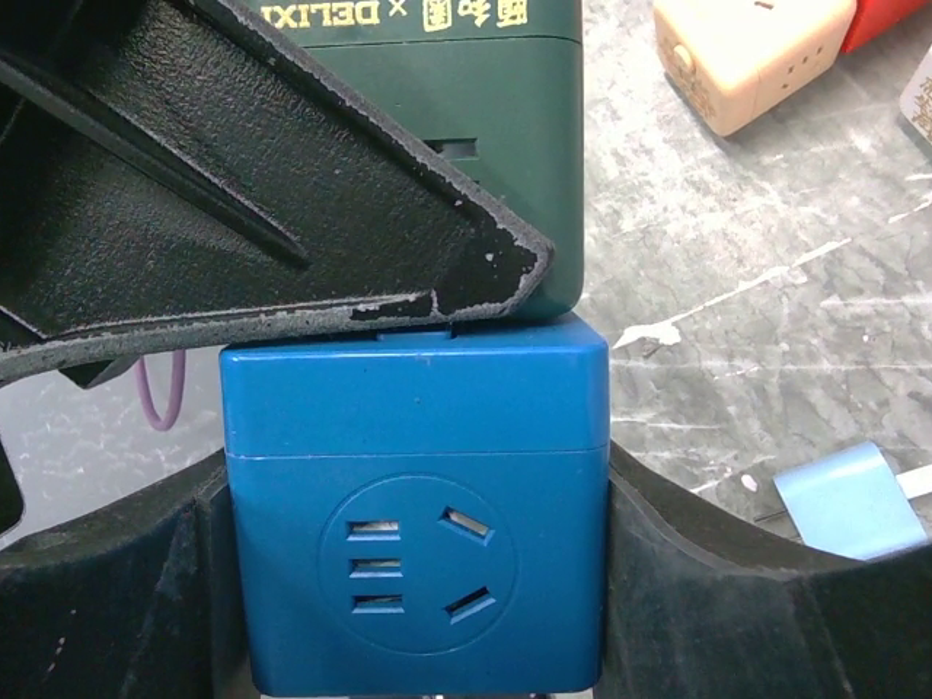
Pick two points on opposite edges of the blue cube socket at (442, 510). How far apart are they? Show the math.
True size ≈ 5.7 cm
Opposite edges: (237, 524), (606, 500)
Size in pixels = √((606 - 237)² + (524 - 500)²) = 370 px
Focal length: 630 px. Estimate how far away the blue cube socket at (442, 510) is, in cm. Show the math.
Depth = focal length · true size / size in pixels = 630 · 5.7 / 370 = 9.7 cm
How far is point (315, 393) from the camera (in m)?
0.093
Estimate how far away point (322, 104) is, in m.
0.085
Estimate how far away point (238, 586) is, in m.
0.100
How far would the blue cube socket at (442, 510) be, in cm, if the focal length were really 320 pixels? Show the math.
Depth = focal length · true size / size in pixels = 320 · 5.7 / 370 = 4.9 cm
